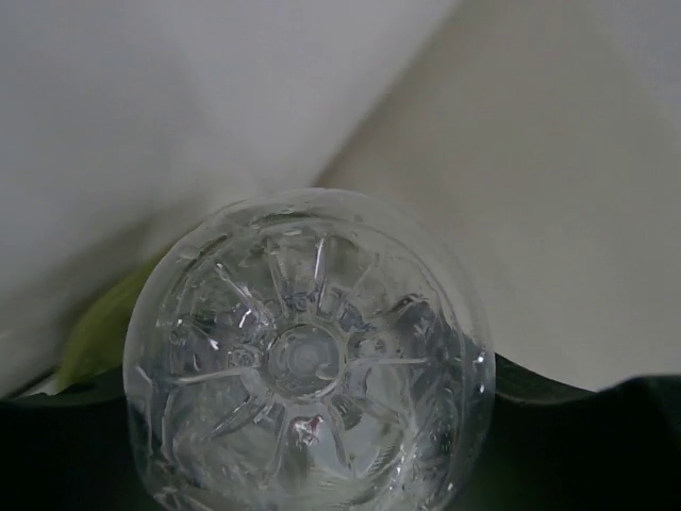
Query: Compute the norm of the vector from the spot at pixel (592, 296) to the spot at pixel (227, 16).
A) 0.31m B) 0.53m C) 0.18m
Result: B
Query: The spot at pixel (592, 296) is how far from the camera?
A) 0.31m B) 0.54m C) 0.10m D) 0.17m
Result: B
Query: Give the depth of the spot at pixel (526, 114) relative to the camera.
A) 0.13m B) 0.25m C) 0.48m
Result: C
Query: Give me the range from the camera to the spot at pixel (436, 242).
A) 0.99m B) 0.64m
Result: B
Query: what's the gap in depth from the spot at pixel (476, 391) to the spot at pixel (220, 199)
A) 0.18m B) 0.32m C) 0.06m D) 0.10m
Result: B
Query: How far from the camera would you say the spot at pixel (582, 338) is?
A) 0.30m B) 0.57m
Result: B
